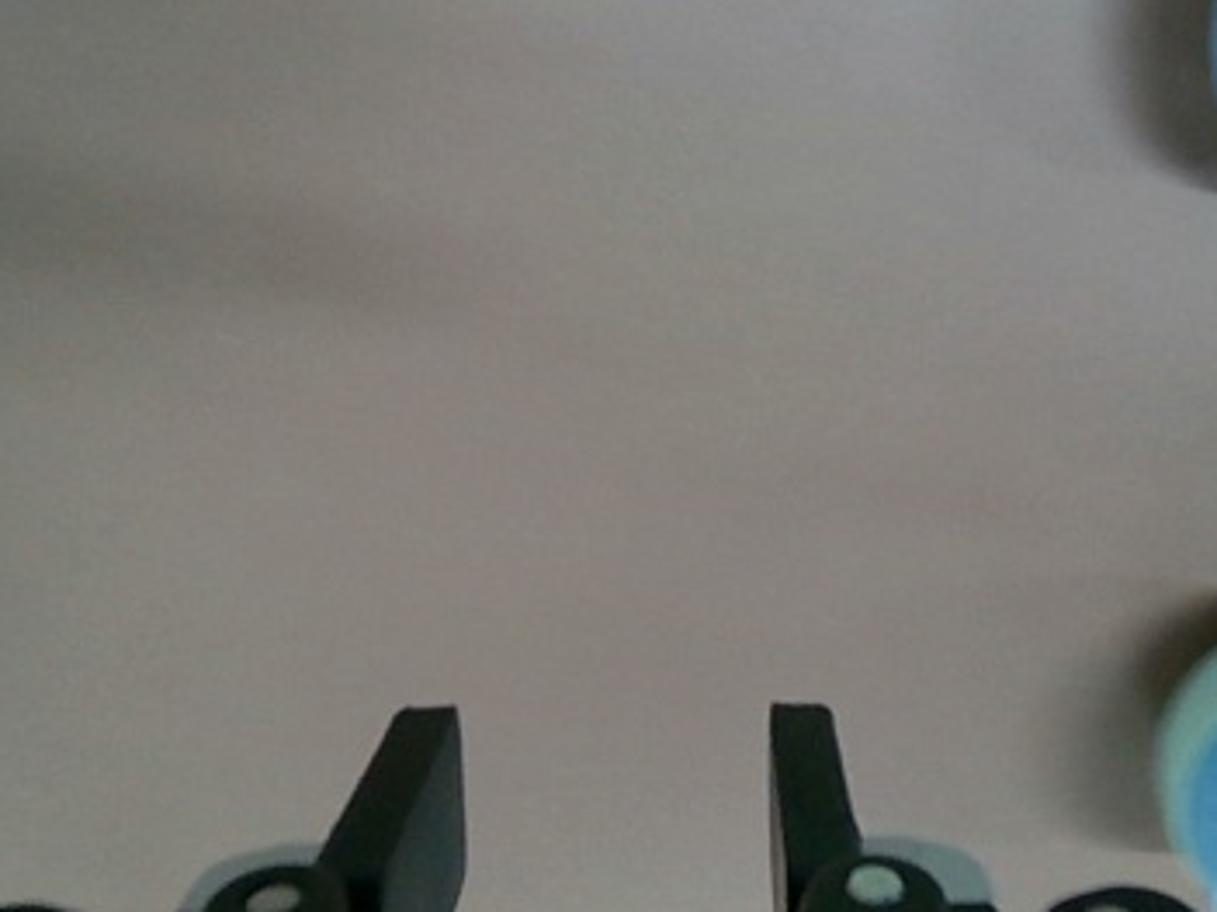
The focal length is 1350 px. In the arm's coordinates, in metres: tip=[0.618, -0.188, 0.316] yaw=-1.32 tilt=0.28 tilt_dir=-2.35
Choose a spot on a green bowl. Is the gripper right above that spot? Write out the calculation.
Green bowl: pixel (1204, 716)
Spot straight below the gripper: (529, 158)
Error right in the picture ~ 0.249 m
Error up in the picture ~ -0.231 m
Picture right, in the arm's axes = (cos(yaw), sin(yaw)) = (cos(-1.32), sin(-1.32)) = (0.248, -0.969)
Picture up, in the arm's axes = (-sin(yaw), cos(yaw)) = (0.969, 0.248)
Move = error right * picture right + error up * picture up = 0.249 * (0.248, -0.969) + (-0.231) * (0.969, 0.248) = (-0.162, -0.299) m
Target = tip + move = (0.618, -0.188) + (-0.162, -0.299) = (0.456, -0.487) m
Distance to move = sqrt((-0.162)**2 + (-0.299)**2) = 0.340 m
Lined up (within 0.02 m)? 0.340 >= 0.02, so no
